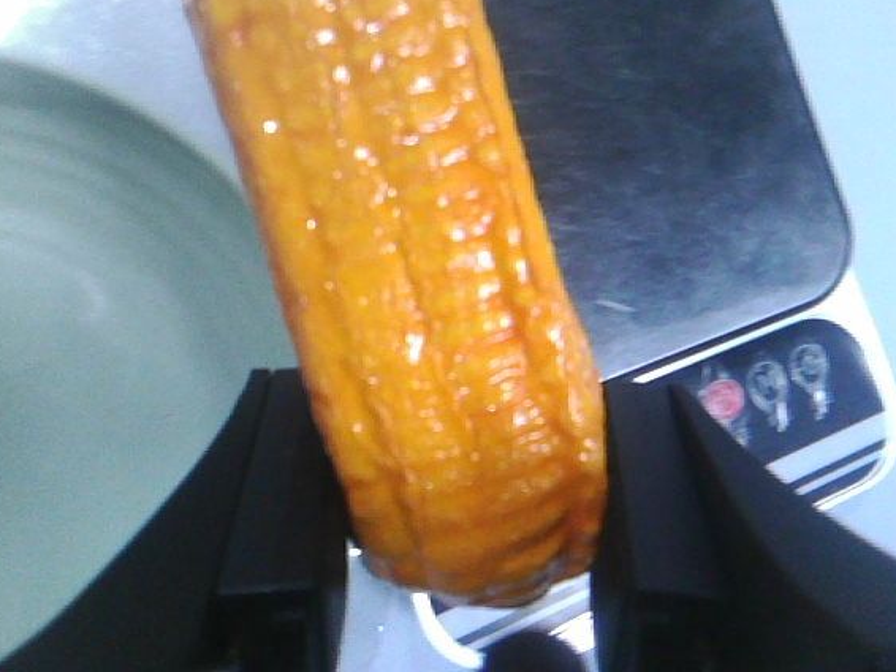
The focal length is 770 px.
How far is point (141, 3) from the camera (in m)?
0.212
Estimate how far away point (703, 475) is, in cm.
9.2
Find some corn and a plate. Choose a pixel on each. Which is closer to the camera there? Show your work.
Corn: at (450, 372), depth ~ 8.8 cm
Plate: at (119, 304), depth ~ 19.5 cm
Compare the depths: 8.8 < 19.5
Closer to the camera: corn
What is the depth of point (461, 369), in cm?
8.8
